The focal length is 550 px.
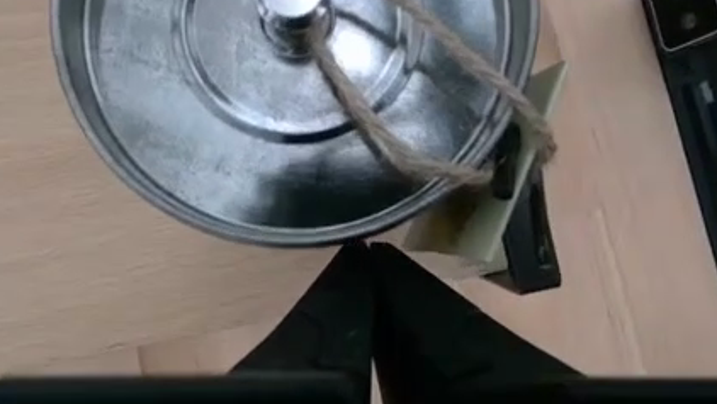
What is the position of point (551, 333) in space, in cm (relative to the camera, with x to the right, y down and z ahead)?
(11.1, 7.6, 32.9)

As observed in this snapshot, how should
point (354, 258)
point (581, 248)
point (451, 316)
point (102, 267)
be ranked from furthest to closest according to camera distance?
point (581, 248), point (102, 267), point (354, 258), point (451, 316)

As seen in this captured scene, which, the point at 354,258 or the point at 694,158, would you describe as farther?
the point at 694,158

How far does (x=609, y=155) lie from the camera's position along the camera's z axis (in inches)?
13.28

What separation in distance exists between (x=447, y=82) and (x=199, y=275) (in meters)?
0.103

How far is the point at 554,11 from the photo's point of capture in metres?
0.340

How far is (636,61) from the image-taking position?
1.129 ft

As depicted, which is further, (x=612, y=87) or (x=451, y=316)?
(x=612, y=87)

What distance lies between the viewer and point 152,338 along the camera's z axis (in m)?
0.167

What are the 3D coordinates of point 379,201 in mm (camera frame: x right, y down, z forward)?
(4, 0, 102)

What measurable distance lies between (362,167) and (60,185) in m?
0.114

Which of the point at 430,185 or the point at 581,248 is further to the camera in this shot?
the point at 581,248

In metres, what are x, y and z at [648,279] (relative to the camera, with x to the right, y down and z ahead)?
(0.169, 0.045, 0.336)

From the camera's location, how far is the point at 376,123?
0.331 feet

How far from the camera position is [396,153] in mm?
100

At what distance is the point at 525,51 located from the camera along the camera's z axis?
0.326 feet

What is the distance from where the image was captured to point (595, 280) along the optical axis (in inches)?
13.11

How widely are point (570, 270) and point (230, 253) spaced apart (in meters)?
0.231

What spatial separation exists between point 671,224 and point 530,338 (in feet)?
0.359

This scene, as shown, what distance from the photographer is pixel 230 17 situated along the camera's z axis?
102 mm

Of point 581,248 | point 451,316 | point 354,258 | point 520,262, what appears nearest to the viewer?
point 451,316

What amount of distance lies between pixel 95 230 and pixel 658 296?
1.022ft

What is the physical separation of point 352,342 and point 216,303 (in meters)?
0.110
